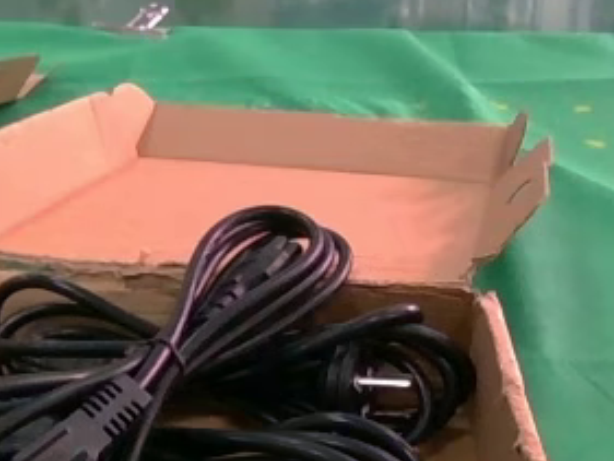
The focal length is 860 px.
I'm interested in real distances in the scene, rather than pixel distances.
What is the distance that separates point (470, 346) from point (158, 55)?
446 mm

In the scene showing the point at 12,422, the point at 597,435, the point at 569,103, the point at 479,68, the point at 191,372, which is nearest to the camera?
the point at 12,422

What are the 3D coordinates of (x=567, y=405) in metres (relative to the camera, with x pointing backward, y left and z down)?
(-0.346, -0.107, 0.072)

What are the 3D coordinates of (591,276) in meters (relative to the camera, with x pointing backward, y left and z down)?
(-0.419, -0.141, 0.023)

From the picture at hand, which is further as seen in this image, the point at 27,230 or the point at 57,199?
the point at 57,199

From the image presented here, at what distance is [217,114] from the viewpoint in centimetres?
54.7

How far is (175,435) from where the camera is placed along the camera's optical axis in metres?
0.30

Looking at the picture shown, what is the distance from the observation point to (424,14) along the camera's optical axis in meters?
2.84

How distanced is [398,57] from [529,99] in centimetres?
11.8

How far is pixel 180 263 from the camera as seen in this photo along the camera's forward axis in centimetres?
37.8

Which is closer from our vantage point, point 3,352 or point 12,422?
point 12,422

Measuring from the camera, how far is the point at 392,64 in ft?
2.17

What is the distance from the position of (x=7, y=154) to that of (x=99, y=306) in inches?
4.83

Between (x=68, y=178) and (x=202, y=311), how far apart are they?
0.19 meters

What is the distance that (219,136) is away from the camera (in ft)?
1.77

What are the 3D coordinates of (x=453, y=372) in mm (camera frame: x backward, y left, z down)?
(-324, -56, 54)

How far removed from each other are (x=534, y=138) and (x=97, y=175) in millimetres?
272

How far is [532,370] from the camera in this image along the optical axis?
1.191 ft

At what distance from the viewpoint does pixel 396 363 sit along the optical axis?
0.32 m

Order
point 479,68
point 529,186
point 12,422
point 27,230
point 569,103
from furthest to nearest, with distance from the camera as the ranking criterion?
point 479,68
point 569,103
point 27,230
point 529,186
point 12,422

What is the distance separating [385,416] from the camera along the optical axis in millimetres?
317

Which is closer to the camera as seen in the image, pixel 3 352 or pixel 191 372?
pixel 191 372

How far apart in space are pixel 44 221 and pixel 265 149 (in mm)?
146
